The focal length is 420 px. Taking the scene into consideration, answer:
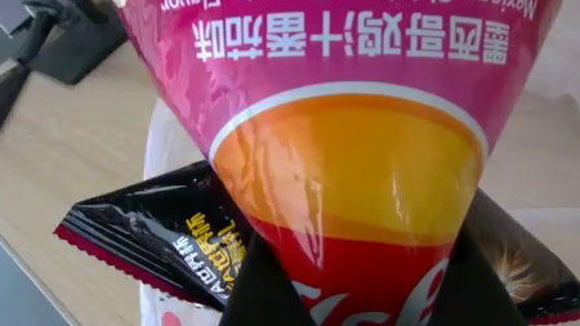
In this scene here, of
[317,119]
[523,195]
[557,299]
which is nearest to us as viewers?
[317,119]

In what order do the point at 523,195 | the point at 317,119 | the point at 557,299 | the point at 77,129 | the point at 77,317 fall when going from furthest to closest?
the point at 77,129, the point at 77,317, the point at 523,195, the point at 557,299, the point at 317,119

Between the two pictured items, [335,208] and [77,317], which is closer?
[335,208]

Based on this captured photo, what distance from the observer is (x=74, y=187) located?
1.506 feet

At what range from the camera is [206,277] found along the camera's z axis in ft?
0.379

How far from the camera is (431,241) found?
6.4 centimetres

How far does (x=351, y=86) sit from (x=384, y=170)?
0.013m

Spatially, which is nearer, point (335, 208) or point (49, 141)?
point (335, 208)

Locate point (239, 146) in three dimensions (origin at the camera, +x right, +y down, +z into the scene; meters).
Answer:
(-0.008, -0.003, 0.066)

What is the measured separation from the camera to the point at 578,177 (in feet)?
0.730

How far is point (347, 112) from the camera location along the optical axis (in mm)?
59

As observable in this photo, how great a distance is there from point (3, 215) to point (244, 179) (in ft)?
1.715

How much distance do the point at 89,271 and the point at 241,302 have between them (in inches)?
13.27

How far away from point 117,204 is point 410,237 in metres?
0.086

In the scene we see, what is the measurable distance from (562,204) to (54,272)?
39.7cm

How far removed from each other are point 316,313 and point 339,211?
0.061ft

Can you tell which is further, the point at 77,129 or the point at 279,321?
the point at 77,129

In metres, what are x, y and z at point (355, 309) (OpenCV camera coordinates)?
(0.010, 0.023, 0.066)

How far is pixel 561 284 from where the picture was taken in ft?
0.332

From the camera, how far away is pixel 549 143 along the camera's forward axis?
0.797 feet

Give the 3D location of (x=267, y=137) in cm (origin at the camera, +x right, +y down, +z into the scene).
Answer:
(-0.3, -0.4, 6.4)

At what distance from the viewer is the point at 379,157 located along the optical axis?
0.060 metres

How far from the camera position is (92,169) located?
46.7 centimetres
